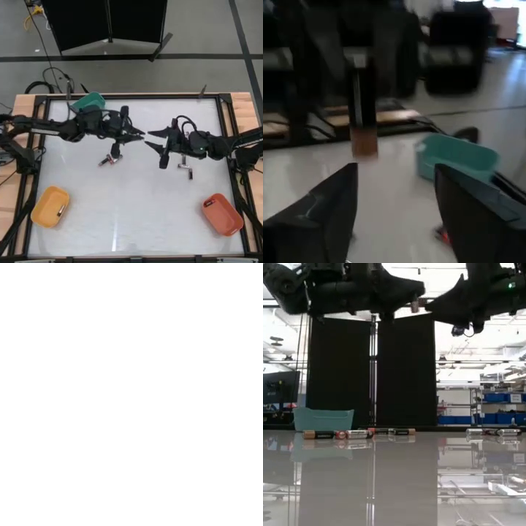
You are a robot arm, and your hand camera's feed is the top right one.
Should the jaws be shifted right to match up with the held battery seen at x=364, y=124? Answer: No.
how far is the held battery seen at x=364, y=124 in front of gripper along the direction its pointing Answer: 0.5 cm.
